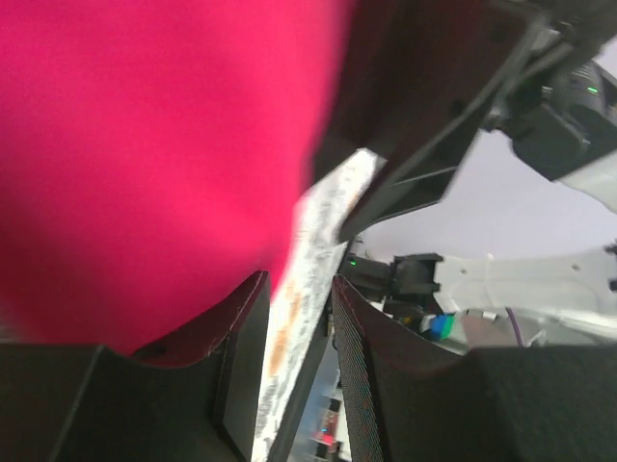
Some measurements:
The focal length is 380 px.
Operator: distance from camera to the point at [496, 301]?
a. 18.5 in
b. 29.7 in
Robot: a.
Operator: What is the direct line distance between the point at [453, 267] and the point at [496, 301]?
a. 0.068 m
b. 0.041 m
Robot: a.
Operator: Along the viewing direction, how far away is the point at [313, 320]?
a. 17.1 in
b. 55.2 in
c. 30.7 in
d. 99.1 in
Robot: a.
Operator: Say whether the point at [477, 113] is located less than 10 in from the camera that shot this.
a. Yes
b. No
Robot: a.
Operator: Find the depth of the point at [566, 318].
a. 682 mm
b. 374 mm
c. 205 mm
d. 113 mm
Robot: a.
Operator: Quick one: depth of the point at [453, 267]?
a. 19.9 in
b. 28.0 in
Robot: a.
